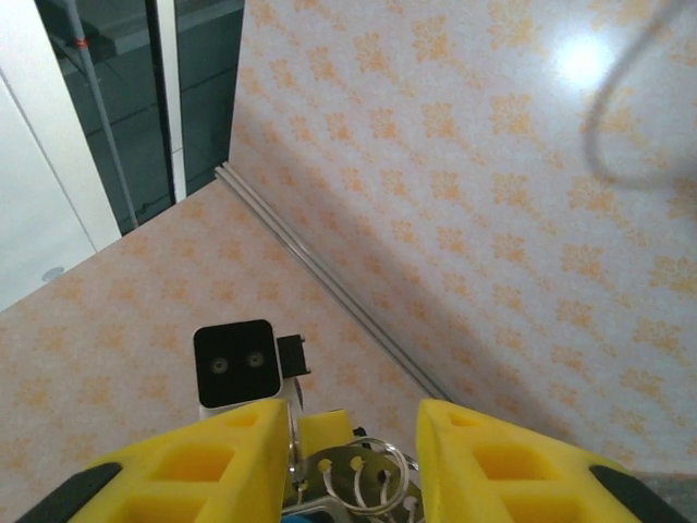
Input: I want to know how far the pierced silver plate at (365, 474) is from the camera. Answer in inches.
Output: The pierced silver plate at (365, 474) lies at roughly 4.5 inches from the camera.
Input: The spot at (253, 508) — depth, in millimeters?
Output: The spot at (253, 508) has a depth from the camera of 64 millimeters.
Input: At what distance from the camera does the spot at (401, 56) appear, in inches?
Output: The spot at (401, 56) sits 20.1 inches from the camera.
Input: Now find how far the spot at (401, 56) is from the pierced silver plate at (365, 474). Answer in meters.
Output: Going straight from the pierced silver plate at (365, 474) to the spot at (401, 56) covers 0.499 meters.
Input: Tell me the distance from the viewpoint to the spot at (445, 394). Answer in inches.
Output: The spot at (445, 394) sits 36.2 inches from the camera.
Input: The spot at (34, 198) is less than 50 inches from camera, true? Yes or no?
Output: no
